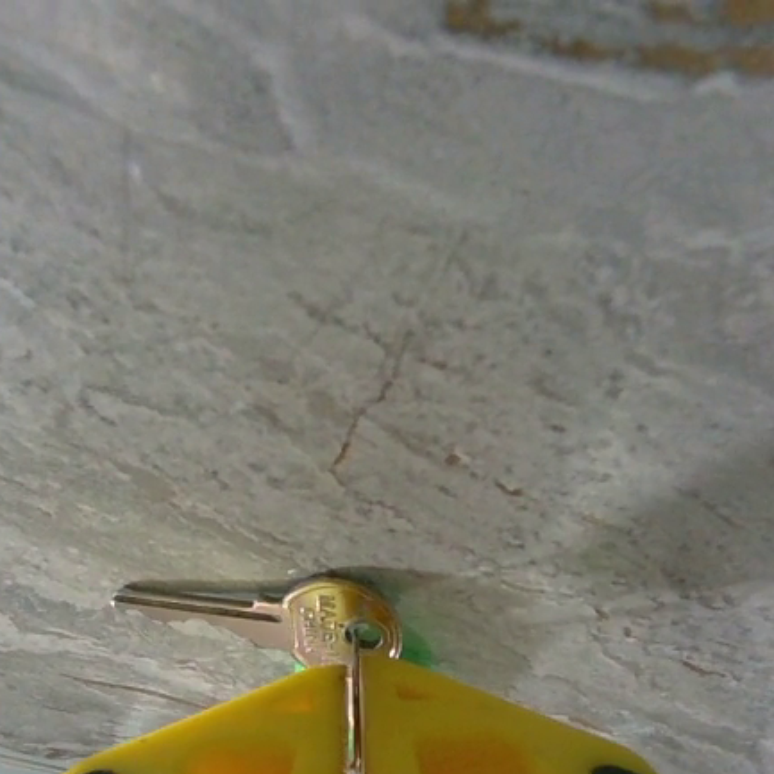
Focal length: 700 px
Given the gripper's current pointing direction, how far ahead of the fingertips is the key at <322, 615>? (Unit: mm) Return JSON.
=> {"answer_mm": 7}
